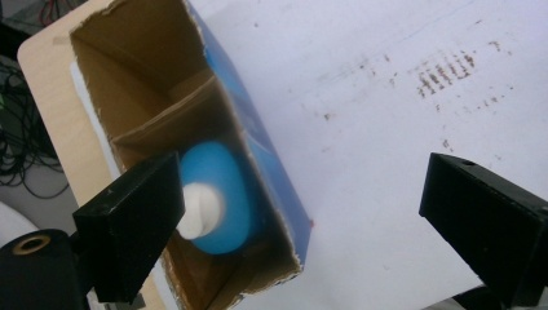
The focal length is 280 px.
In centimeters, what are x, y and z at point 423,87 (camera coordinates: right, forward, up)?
(18.1, 33.9, 8.3)

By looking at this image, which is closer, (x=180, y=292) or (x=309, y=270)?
(x=180, y=292)

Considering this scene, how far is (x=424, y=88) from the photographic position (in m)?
0.339

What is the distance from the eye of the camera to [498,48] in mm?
329

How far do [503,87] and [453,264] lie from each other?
216 mm

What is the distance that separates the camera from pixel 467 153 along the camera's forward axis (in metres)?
0.329

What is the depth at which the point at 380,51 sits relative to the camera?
0.348 metres

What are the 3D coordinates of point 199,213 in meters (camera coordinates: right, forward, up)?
(-0.044, 0.167, -0.035)

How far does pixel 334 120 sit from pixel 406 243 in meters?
0.172

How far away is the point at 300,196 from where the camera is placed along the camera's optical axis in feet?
1.164

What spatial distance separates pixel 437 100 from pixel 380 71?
75 millimetres

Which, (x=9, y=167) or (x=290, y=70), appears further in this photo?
(x=9, y=167)

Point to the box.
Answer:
(272, 168)

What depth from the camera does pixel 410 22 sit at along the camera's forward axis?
1.131ft

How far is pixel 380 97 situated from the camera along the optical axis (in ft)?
1.135

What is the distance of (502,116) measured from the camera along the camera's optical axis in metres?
0.325

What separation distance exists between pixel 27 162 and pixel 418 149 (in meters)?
1.494

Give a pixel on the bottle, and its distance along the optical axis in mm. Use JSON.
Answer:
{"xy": [222, 196], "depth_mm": 190}
